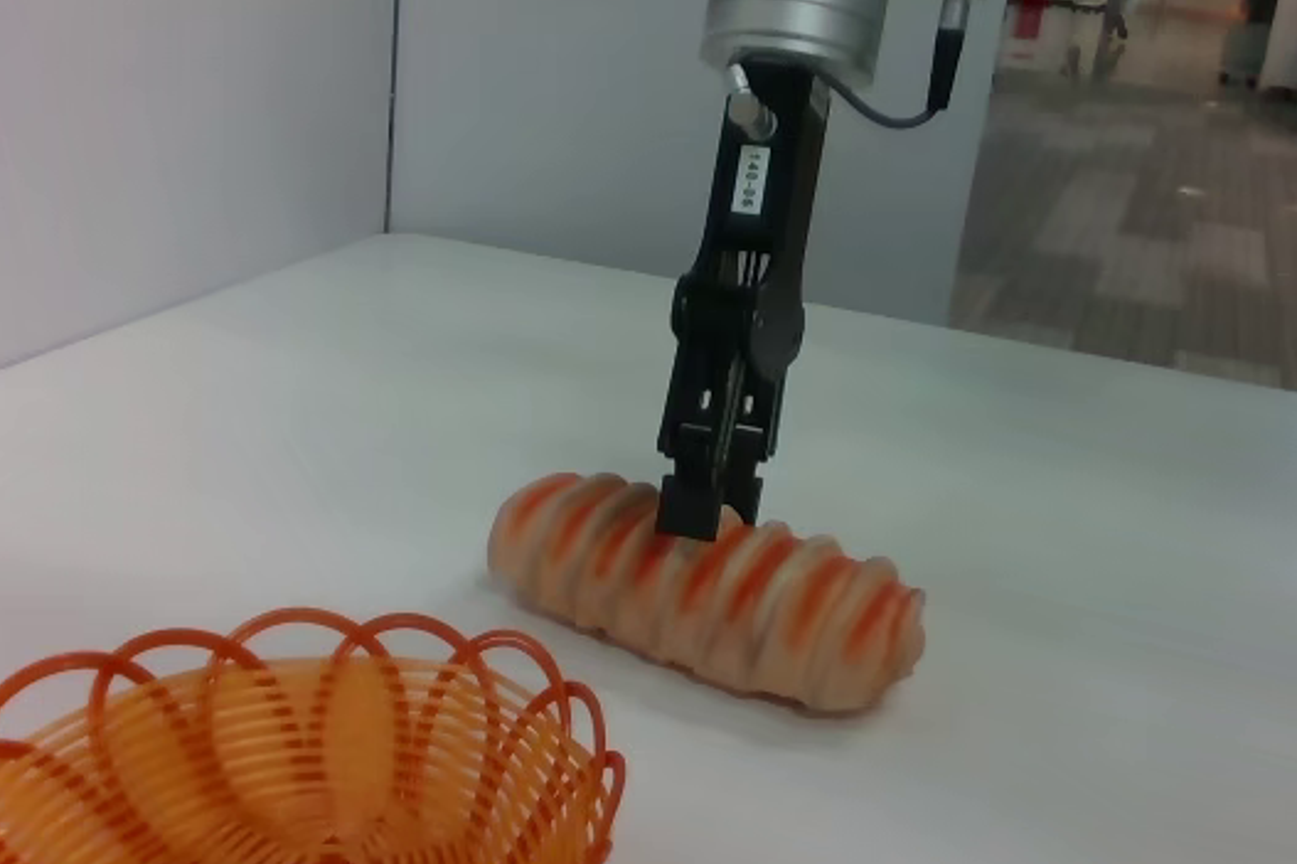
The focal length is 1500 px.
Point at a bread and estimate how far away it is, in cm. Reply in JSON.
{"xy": [769, 611], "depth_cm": 42.9}
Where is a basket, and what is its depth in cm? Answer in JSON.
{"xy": [355, 813], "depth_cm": 35.4}
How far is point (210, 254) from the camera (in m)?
0.76
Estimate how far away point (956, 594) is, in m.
0.52
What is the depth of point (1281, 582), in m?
0.55
